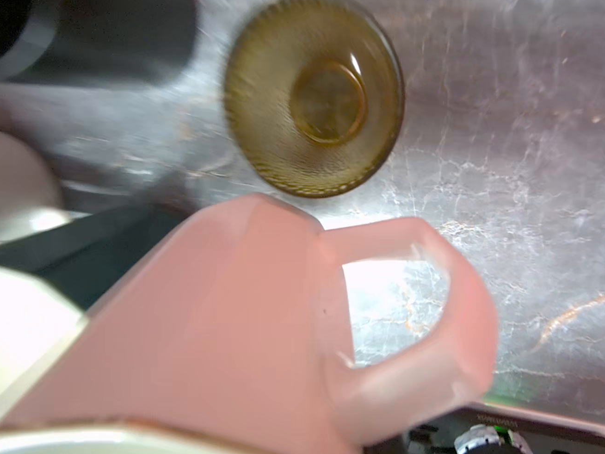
<question>Please determine whether the spot at (84, 67) is closer to the camera than the spot at (373, 314).</question>
<answer>Yes</answer>
<question>Give the depth of the spot at (245, 179) relative to the camera. A rough figure will do.</question>
<answer>Approx. 220 millimeters</answer>
<question>Quick one: depth of the spot at (597, 422)? A rough figure will do.</question>
<answer>Approx. 235 millimeters</answer>
<question>Taking depth into account, what's the distance between the spot at (245, 179) and the spot at (184, 132)? A rough figure will do.</question>
<answer>Approx. 49 millimeters</answer>
<question>If I'm looking through this camera, how far away is the spot at (184, 132)? A rough figure will do.</question>
<answer>Approx. 216 millimeters</answer>
<question>depth from camera for the spot at (416, 3)
A rough figure will do.</question>
<answer>Approx. 168 millimeters</answer>
<question>the camera and the spot at (572, 207) more than 440 millimeters apart?</question>
<answer>No</answer>
